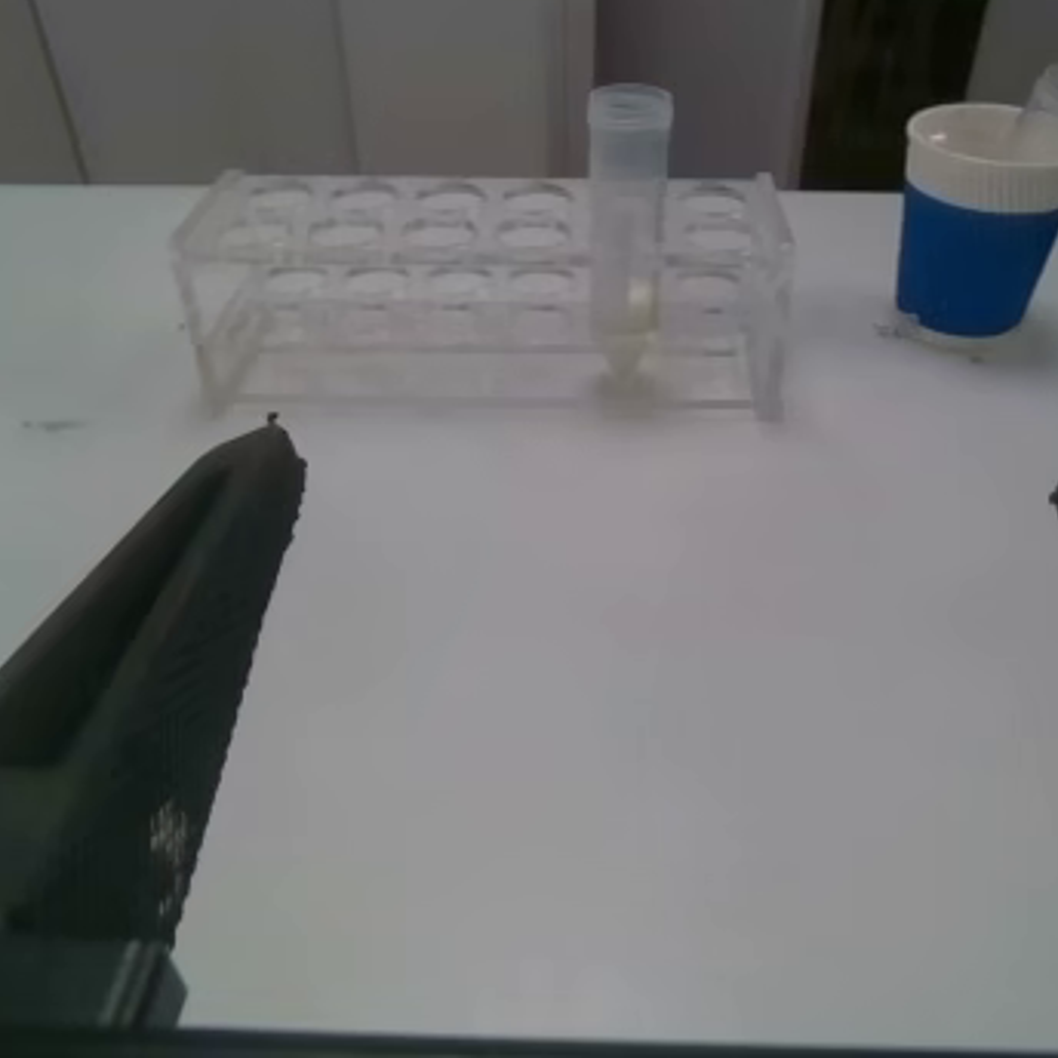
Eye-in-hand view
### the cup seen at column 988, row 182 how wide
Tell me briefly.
About 2.5 in.

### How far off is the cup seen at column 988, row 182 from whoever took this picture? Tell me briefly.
Close to 15.8 in.

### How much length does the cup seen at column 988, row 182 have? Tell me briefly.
I'd put the cup seen at column 988, row 182 at 4.1 in.

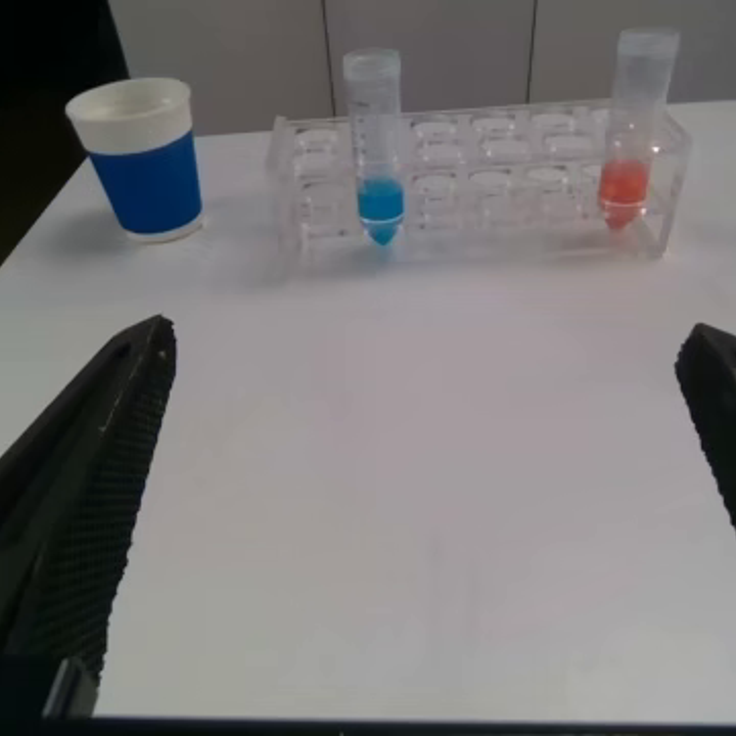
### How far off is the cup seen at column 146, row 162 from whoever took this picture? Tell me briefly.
Close to 16.5 in.

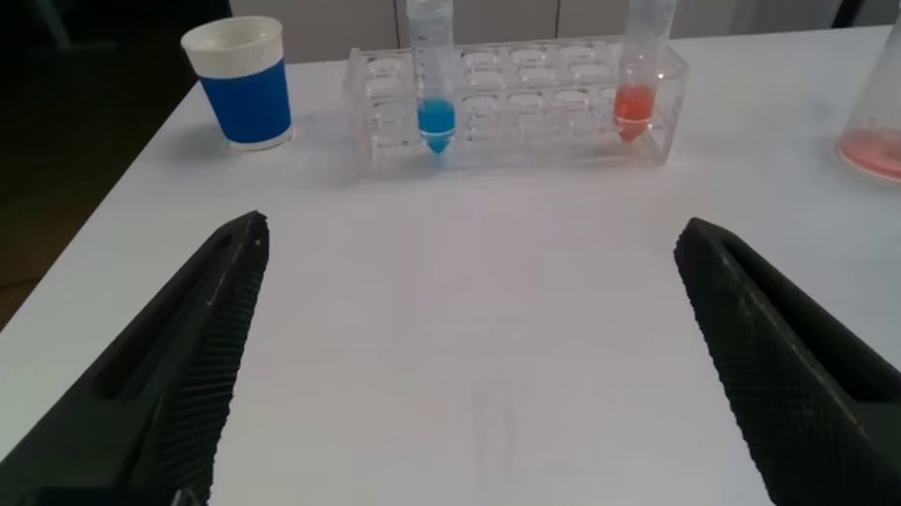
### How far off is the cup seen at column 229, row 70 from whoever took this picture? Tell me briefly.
Close to 16.0 in.

